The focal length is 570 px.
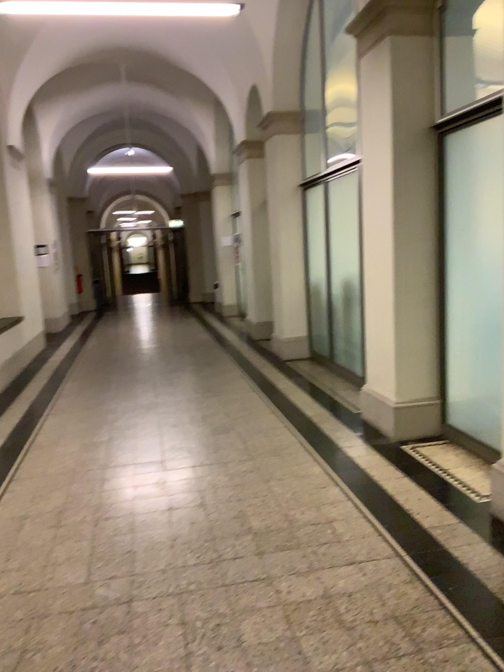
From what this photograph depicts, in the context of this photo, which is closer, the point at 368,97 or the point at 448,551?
the point at 448,551

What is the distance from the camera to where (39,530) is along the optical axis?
3.06m

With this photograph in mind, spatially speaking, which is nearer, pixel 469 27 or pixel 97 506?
pixel 97 506

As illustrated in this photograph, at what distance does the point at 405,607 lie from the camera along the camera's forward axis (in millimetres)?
2246

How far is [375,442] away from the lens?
4.09m

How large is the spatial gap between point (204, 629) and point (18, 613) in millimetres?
800

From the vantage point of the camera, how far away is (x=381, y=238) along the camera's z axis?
13.9 ft

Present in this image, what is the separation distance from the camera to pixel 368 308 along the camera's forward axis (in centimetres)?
460

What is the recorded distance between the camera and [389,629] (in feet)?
6.99

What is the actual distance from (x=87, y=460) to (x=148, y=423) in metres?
0.84

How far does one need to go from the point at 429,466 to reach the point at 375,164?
222 cm

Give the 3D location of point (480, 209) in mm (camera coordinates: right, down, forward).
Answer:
(1507, -835, 3751)

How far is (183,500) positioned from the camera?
3300 millimetres

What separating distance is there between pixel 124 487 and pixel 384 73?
3312mm

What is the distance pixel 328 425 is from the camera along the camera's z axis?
177 inches

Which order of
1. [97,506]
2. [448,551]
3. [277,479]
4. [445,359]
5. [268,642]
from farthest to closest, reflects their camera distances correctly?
[445,359]
[277,479]
[97,506]
[448,551]
[268,642]

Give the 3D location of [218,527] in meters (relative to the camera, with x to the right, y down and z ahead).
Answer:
(-0.18, 1.00, 2.97)

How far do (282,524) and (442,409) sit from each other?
6.06ft

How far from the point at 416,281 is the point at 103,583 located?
2773mm

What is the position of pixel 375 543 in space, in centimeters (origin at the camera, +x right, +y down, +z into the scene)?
(59, 99, 273)

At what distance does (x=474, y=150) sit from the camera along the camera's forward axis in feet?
12.5

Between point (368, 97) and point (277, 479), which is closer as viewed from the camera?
point (277, 479)

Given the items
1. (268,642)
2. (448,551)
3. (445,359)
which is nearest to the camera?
(268,642)
